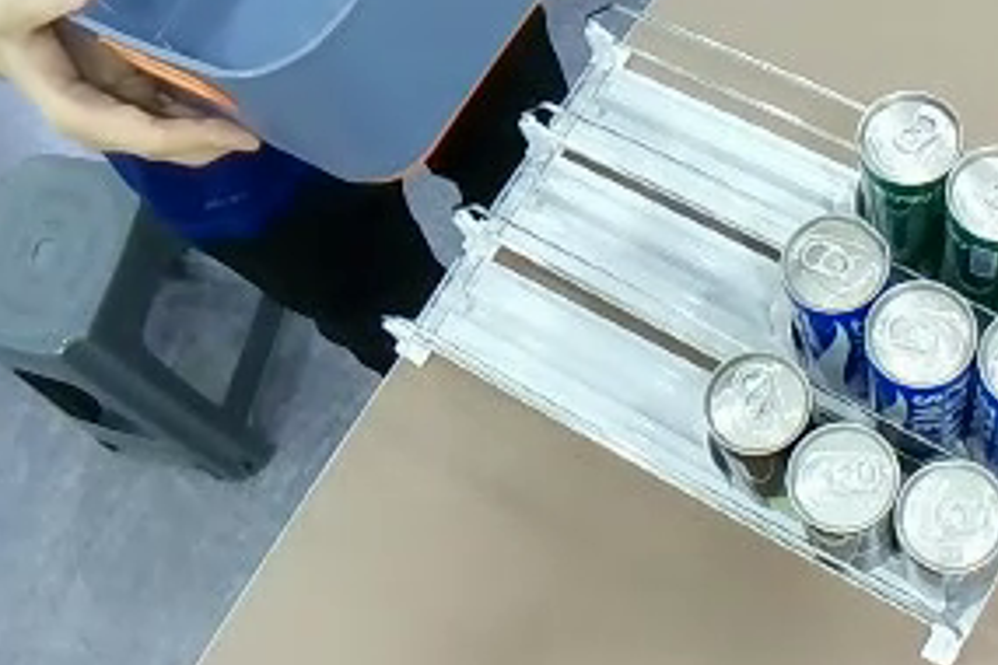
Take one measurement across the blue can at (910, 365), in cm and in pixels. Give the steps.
Real span ≈ 4.6 cm
Edge pixels: (870, 365), (971, 365)
Span in pixels = 971 - 870 = 101 px
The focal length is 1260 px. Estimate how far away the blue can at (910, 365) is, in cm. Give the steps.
Distance = focal length · real span / span in pixels = 1260 · 4.6 / 101 = 57.4 cm
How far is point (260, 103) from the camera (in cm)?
44.8
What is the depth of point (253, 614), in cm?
73.8
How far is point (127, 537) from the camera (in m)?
1.77
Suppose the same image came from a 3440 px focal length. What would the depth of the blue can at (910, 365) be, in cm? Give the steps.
Distance = focal length · real span / span in pixels = 3440 · 4.6 / 101 = 156.7 cm
